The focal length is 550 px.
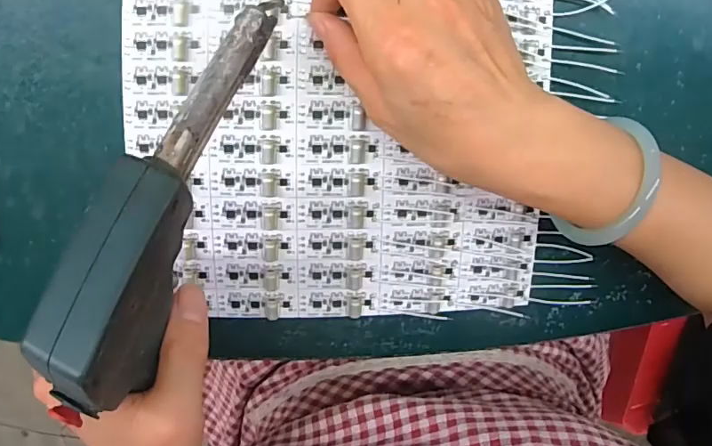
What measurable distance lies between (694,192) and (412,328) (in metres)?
0.18

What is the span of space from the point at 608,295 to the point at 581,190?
133 mm

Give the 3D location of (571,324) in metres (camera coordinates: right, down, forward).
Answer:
(0.140, 0.070, 0.340)

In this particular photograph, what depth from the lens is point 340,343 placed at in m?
0.33

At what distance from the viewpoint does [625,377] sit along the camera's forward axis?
0.71m

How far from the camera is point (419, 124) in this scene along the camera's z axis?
225mm

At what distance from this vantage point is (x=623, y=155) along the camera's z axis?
0.24 metres

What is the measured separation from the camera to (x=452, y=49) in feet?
0.69

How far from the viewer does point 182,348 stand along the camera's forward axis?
0.21 metres

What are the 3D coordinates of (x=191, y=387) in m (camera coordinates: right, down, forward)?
(-0.066, 0.069, 0.211)

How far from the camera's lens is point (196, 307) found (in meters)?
0.22

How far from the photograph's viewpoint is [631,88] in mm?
293

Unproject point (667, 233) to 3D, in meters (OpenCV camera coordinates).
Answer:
(0.159, 0.011, 0.250)

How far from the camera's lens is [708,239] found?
248 millimetres
